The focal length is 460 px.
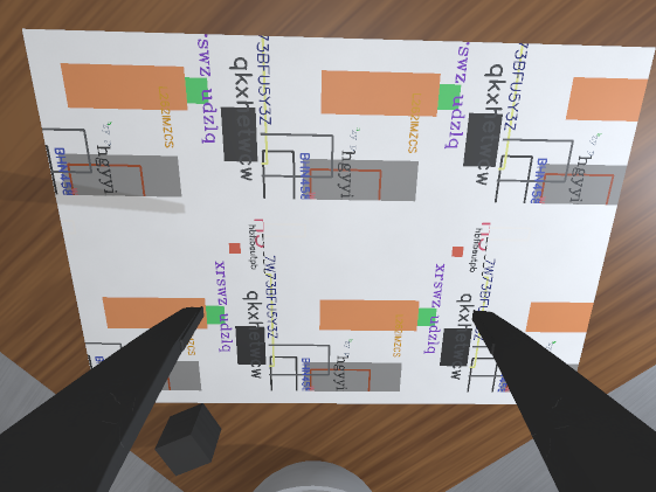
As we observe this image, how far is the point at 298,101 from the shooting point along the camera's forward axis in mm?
225

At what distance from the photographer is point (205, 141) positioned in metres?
0.233

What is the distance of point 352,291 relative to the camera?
0.857ft

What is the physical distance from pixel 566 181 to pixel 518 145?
3.4 centimetres

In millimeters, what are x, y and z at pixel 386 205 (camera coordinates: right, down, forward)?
(31, -22, 243)

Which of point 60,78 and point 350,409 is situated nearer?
point 60,78

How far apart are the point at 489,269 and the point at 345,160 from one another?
102 millimetres

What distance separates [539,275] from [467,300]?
4.3 centimetres

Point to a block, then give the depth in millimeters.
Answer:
[188, 439], 265 millimeters

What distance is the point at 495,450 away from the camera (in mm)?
302

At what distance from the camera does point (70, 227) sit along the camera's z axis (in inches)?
9.81

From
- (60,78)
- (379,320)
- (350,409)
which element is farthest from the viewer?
(350,409)

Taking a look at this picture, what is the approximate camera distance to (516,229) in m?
0.247

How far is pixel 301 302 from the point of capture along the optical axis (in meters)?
0.264

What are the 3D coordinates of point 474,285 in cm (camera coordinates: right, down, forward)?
(8.4, 2.3, 25.9)

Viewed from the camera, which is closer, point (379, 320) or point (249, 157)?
point (249, 157)

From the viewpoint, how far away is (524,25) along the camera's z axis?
0.212 m

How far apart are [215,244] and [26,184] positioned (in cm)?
9.9
